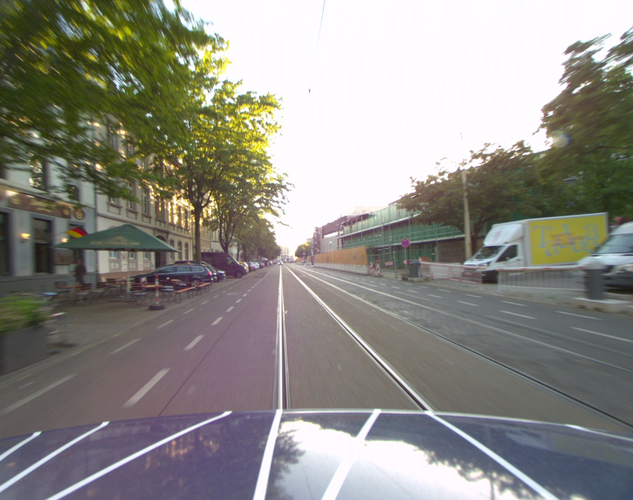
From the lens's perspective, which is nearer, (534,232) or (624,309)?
(624,309)

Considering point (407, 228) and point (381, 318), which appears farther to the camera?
point (407, 228)

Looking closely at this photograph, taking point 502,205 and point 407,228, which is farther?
point 407,228

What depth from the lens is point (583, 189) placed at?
79.0 feet

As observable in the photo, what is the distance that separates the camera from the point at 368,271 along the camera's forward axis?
30.2 meters

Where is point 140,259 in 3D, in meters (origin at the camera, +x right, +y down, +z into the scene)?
(-13.32, 0.69, 20.10)

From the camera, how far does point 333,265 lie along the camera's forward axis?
48.7 m

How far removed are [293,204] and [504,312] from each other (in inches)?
926

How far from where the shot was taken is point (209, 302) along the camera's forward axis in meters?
11.9

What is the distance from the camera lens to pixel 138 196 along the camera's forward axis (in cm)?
2033

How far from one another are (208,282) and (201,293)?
121 centimetres

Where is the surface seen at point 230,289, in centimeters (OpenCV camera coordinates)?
(-544, 245, 1720)

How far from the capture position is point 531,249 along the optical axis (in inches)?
663

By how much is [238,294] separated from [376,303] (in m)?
7.26

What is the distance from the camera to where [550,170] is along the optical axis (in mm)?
12883

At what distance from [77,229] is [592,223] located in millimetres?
27302

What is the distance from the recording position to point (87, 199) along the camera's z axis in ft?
47.7

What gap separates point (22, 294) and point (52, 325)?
9.15 m

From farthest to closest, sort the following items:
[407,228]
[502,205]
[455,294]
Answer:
[407,228]
[502,205]
[455,294]

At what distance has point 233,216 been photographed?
2738 cm

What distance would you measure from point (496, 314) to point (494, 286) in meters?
8.65

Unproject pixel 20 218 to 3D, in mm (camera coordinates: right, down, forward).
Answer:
(-12064, -1287, 10335)

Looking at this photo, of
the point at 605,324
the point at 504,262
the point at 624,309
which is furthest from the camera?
the point at 504,262
